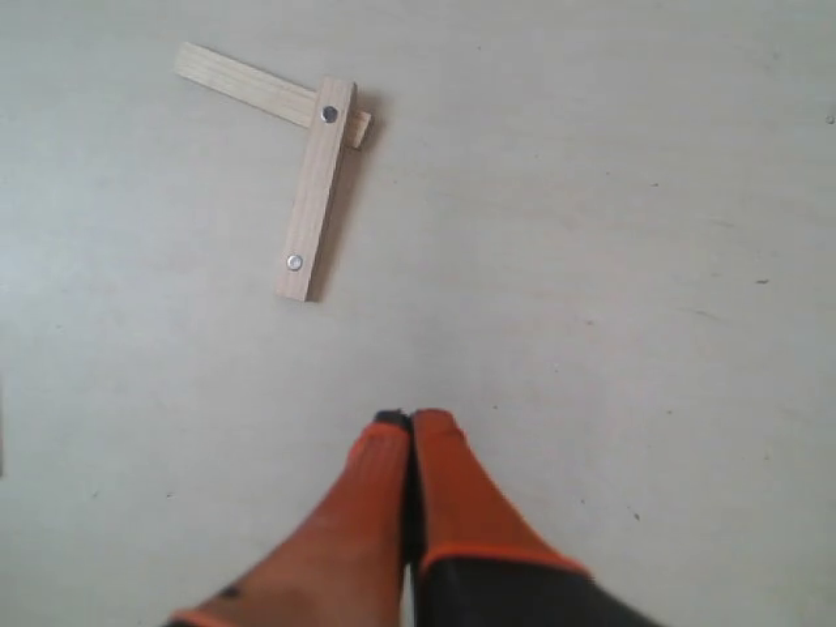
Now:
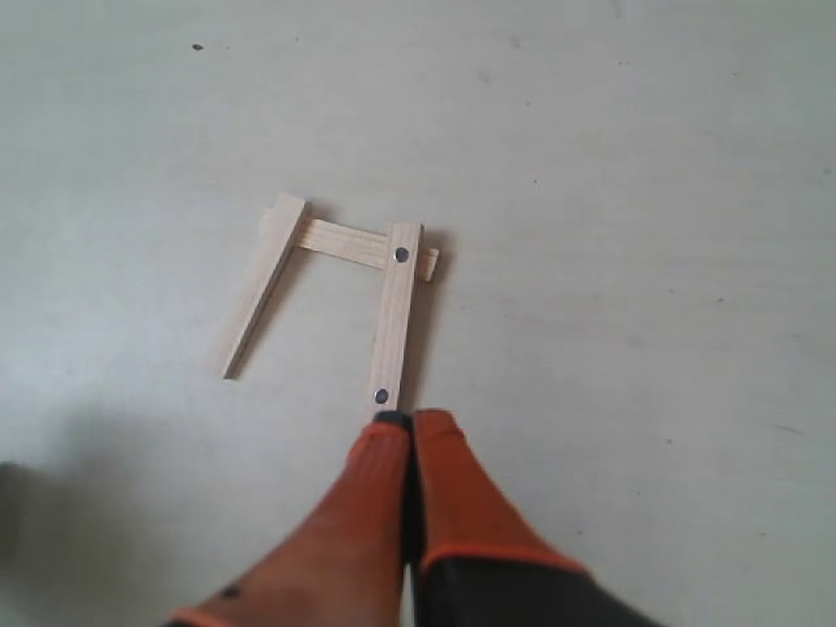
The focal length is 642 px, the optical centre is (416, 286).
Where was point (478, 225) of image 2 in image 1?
[416, 89]
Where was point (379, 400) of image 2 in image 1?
[292, 267]
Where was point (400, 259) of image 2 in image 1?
[328, 119]
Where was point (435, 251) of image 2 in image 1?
[367, 115]
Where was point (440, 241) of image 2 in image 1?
[374, 104]
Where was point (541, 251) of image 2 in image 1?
[480, 125]
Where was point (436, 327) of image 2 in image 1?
[361, 197]
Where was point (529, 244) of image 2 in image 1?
[468, 116]
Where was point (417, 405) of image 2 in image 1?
[333, 277]
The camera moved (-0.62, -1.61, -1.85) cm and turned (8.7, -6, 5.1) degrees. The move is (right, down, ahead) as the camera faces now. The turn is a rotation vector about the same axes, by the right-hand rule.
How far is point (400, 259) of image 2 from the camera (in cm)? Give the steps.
Match in image 1: (328, 119)
Lens distortion: small
Without the rotation = (328, 119) rotated by (-8.7, 6, -5.1) degrees = (388, 226)
Shift in y = 226 - 259 = -33 px
Pixels from centre = 226 - 286 = -60 px
Depth = (focal length · move down - pixels from centre · move ahead) / shift = (642 · (-1.61) - (-60) · (-1.85)) / (-33) = (-1033.62 - 111) / (-33) = -1144.62 / (-33) = 34.7 cm
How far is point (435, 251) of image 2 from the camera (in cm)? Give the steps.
Match in image 1: (367, 115)
Lens distortion: small
Without the rotation = (367, 115) rotated by (-8.7, 6, -5.1) degrees = (425, 218)
Shift in y = 218 - 251 = -33 px
Pixels from centre = 218 - 286 = -68 px
Depth = (focal length · move down - pixels from centre · move ahead) / shift = (642 · (-1.61) - (-68) · (-1.85)) / (-33) = (-1033.62 - 125.8) / (-33) = -1159.42 / (-33) = 35.1 cm
